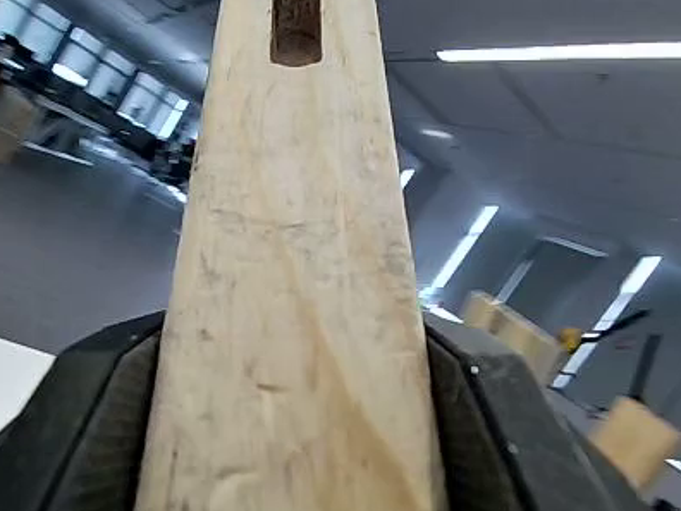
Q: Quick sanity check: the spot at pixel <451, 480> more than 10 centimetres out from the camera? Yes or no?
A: No
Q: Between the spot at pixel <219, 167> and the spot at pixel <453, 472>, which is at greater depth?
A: The spot at pixel <219, 167>
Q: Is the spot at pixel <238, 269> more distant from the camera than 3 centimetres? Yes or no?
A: Yes
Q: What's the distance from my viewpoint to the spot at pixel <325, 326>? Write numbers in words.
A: Seven centimetres
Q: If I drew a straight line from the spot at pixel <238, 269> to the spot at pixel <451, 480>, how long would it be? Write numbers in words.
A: Four centimetres
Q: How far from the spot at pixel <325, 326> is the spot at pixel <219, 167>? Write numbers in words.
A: Three centimetres
